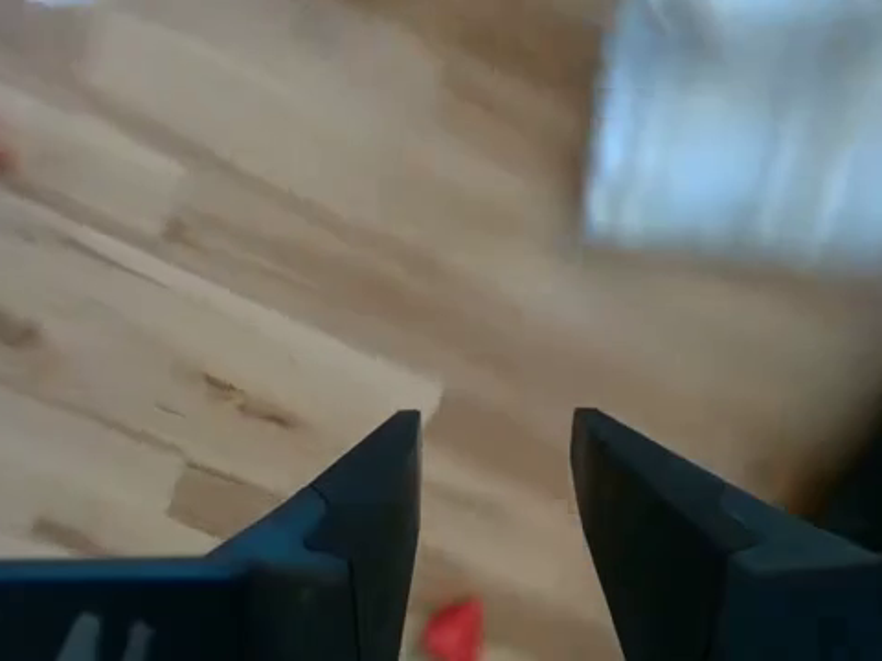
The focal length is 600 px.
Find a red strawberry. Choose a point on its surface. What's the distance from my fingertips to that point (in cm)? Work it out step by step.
Where the fingertips would meet: at (499, 437), depth ≈ 10.9 cm
Red strawberry: at (454, 632), depth ≈ 31.3 cm
Forward = object depth - fingertip depth = 31.3 - 10.9 = 20.4 cm
Right of the fingertips ≈ -0.3 cm
Down from the fingertips ≈ 13.8 cm
Distance = √(forward² + right² + down²) = √(20.4² + (-0.3)² + 13.8²) = 24.6 cm
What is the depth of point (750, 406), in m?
0.281
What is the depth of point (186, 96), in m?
0.246
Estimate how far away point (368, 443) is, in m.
0.090
